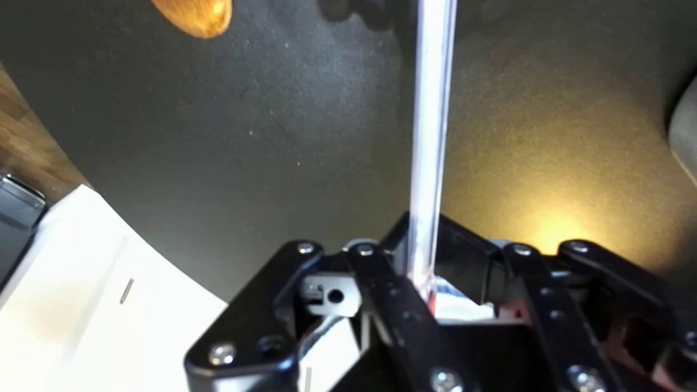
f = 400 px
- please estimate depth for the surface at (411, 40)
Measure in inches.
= 8.3
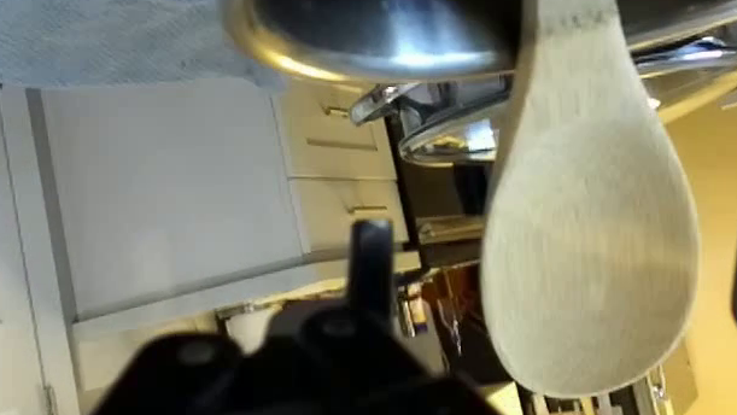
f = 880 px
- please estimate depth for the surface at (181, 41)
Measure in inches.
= 23.3
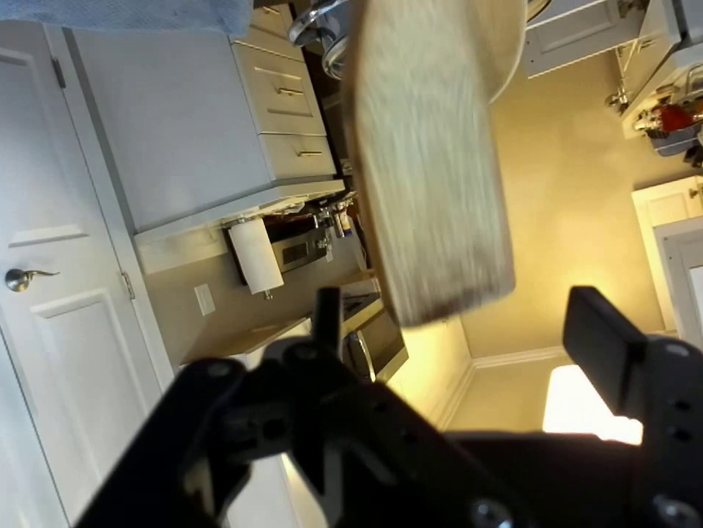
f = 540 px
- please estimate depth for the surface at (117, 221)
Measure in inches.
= 79.5
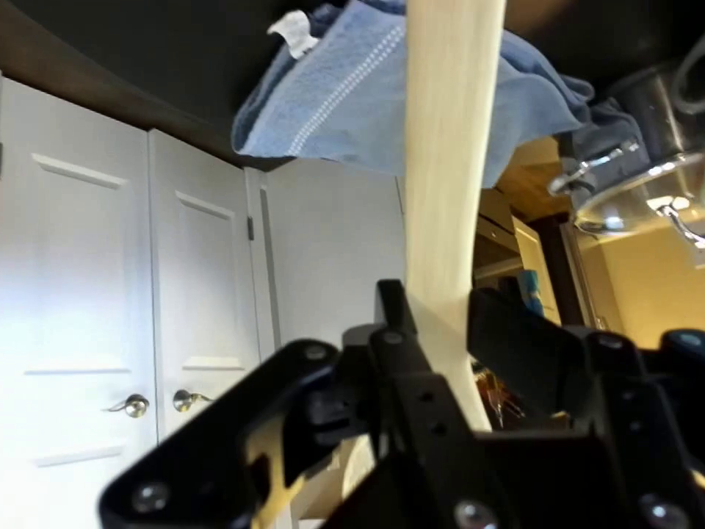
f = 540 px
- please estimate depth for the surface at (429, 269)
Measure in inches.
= 6.4
